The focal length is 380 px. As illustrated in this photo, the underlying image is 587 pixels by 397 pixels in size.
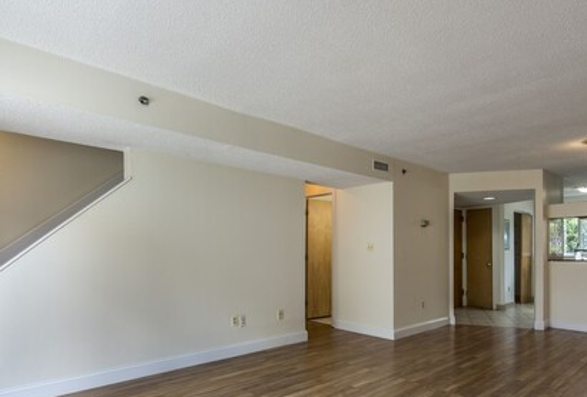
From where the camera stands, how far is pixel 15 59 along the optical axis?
263cm

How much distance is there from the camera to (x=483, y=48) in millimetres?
2552

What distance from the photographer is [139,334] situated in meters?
3.87

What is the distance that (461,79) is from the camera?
9.89 feet

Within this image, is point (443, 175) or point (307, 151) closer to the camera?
point (307, 151)

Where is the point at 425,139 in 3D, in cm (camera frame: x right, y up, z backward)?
(161, 69, -467)

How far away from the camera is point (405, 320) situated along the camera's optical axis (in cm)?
565

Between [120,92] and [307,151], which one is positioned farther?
[307,151]

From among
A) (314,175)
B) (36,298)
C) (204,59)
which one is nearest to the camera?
(204,59)

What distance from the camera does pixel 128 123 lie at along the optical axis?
3197 millimetres

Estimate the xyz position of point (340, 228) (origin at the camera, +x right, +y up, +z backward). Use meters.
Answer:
(0.78, -0.53, -6.32)

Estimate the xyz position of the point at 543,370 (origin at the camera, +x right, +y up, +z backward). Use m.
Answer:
(2.69, -1.86, -3.91)

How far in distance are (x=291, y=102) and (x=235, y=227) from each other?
73.0 inches

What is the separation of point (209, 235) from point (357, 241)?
99.0 inches

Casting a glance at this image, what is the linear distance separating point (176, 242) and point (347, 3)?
3033 millimetres

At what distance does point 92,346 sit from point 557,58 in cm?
450

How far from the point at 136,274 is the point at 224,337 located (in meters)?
1.32

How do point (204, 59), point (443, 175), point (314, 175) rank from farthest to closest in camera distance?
point (443, 175)
point (314, 175)
point (204, 59)

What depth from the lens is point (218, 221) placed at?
4.61 meters

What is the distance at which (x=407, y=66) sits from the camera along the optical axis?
2.83m

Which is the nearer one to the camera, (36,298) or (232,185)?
(36,298)

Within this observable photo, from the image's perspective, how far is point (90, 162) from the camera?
16.6 feet

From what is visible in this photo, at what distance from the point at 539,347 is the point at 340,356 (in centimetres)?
273
